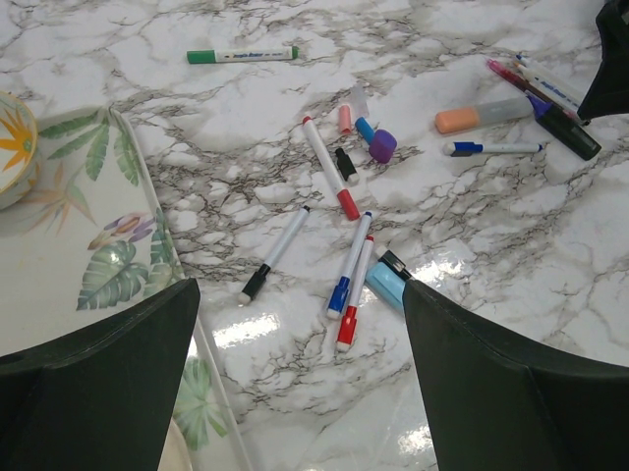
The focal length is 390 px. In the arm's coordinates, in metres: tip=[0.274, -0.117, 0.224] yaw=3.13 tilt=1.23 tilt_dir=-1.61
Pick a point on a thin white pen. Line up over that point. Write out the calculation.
Thin white pen: pixel (323, 151)
Spot straight below the gripper: (292, 342)
Gap right in the image ≈ 0.028 m
Gap up in the image ≈ 0.188 m
Image right, in the arm's axes = (cos(yaw), sin(yaw)) = (cos(3.13), sin(3.13)) = (-1.000, 0.012)
Image up, in the arm's axes = (-sin(yaw), cos(yaw)) = (-0.012, -1.000)
Move = gap right · image right + gap up · image up = 0.028 · (-1.000, 0.012) + 0.188 · (-0.012, -1.000) = (-0.030, -0.188) m
Goal = tip + move = (0.274, -0.117) + (-0.030, -0.188) = (0.244, -0.305) m
Distance to move = √((-0.030)² + (-0.188)²) = 0.190 m
Already lined up (within 0.02 m)? 0.190 ≥ 0.02, so no
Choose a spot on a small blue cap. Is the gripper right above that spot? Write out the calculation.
Small blue cap: pixel (364, 129)
Spot straight below the gripper: (292, 342)
Gap right in the image ≈ 0.070 m
Gap up in the image ≈ 0.219 m
Image right, in the arm's axes = (cos(yaw), sin(yaw)) = (cos(3.13), sin(3.13)) = (-1.000, 0.012)
Image up, in the arm's axes = (-sin(yaw), cos(yaw)) = (-0.012, -1.000)
Move = gap right · image right + gap up · image up = 0.070 · (-1.000, 0.012) + 0.219 · (-0.012, -1.000) = (-0.073, -0.218) m
Goal = tip + move = (0.274, -0.117) + (-0.073, -0.218) = (0.201, -0.335) m
Distance to move = √((-0.073)² + (-0.218)²) = 0.230 m
Lined up (within 0.02 m)? 0.230 ≥ 0.02, so no
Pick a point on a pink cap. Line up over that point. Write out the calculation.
Pink cap: pixel (344, 118)
Spot straight below the gripper: (292, 342)
Gap right in the image ≈ 0.050 m
Gap up in the image ≈ 0.232 m
Image right, in the arm's axes = (cos(yaw), sin(yaw)) = (cos(3.13), sin(3.13)) = (-1.000, 0.012)
Image up, in the arm's axes = (-sin(yaw), cos(yaw)) = (-0.012, -1.000)
Move = gap right · image right + gap up · image up = 0.050 · (-1.000, 0.012) + 0.232 · (-0.012, -1.000) = (-0.053, -0.231) m
Goal = tip + move = (0.274, -0.117) + (-0.053, -0.231) = (0.221, -0.348) m
Distance to move = √((-0.053)² + (-0.231)²) = 0.237 m
Already lined up (within 0.02 m)? 0.237 ≥ 0.02, so no
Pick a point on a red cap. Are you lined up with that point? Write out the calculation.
Red cap: pixel (349, 205)
Spot straight below the gripper: (292, 342)
Gap right in the image ≈ 0.052 m
Gap up in the image ≈ 0.131 m
Image right, in the arm's axes = (cos(yaw), sin(yaw)) = (cos(3.13), sin(3.13)) = (-1.000, 0.012)
Image up, in the arm's axes = (-sin(yaw), cos(yaw)) = (-0.012, -1.000)
Move = gap right · image right + gap up · image up = 0.052 · (-1.000, 0.012) + 0.131 · (-0.012, -1.000) = (-0.054, -0.130) m
Goal = tip + move = (0.274, -0.117) + (-0.054, -0.130) = (0.220, -0.247) m
Distance to move = √((-0.054)² + (-0.130)²) = 0.141 m
Lined up (within 0.02 m)? 0.141 ≥ 0.02, so no
